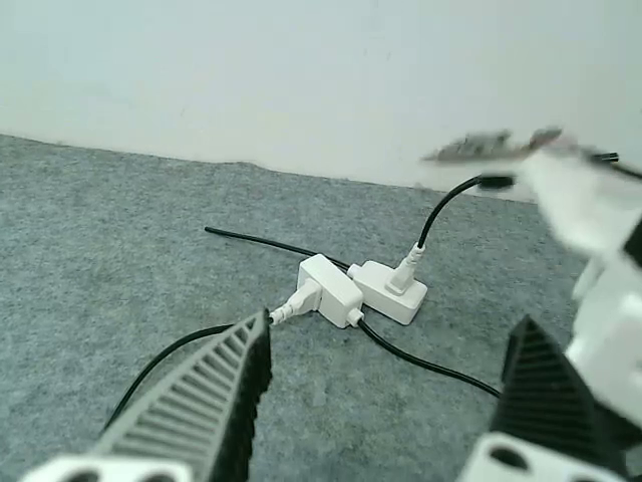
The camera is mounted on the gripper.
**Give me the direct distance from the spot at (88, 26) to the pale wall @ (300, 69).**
Around 19 cm.

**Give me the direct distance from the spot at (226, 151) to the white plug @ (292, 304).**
Around 24 cm.

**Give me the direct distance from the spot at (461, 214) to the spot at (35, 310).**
Around 35 cm.

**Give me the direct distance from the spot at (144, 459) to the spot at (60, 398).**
Around 21 cm.

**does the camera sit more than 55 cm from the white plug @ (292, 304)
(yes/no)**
No

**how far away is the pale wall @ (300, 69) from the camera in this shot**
The depth is 42 cm.

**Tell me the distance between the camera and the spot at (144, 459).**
It's about 8 cm away.

